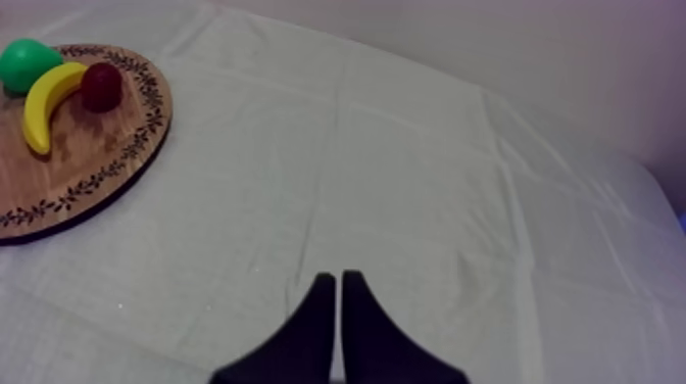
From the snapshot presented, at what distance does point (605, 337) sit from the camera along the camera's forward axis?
1.057 feet

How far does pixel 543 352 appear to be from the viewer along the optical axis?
0.964 ft

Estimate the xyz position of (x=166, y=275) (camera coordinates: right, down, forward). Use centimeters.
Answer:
(-13.8, 6.0, 26.6)

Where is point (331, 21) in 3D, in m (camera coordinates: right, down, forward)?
(-0.037, -0.274, 0.592)

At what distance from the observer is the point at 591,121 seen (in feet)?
2.059

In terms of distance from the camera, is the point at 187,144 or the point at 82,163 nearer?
the point at 82,163

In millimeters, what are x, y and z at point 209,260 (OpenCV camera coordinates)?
(-110, 51, 285)

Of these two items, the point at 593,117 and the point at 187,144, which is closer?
the point at 187,144

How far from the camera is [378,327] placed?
0.076 m

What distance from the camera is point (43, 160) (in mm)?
292

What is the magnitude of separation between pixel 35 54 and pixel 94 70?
0.090m

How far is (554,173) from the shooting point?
0.508 meters

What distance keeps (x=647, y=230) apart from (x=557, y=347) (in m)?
0.341

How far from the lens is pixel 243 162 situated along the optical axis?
1.195ft

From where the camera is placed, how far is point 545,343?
30.2 cm

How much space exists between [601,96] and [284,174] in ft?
1.886

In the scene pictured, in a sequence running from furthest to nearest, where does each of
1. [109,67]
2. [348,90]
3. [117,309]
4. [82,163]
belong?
[348,90] > [109,67] > [82,163] > [117,309]

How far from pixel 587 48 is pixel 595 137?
0.179 meters

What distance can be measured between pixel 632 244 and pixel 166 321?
0.557 m

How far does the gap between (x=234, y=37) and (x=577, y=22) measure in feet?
1.755

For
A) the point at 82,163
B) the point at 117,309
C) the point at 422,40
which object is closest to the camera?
the point at 117,309

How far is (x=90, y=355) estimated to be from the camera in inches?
8.17

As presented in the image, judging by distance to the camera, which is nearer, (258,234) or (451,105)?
(258,234)
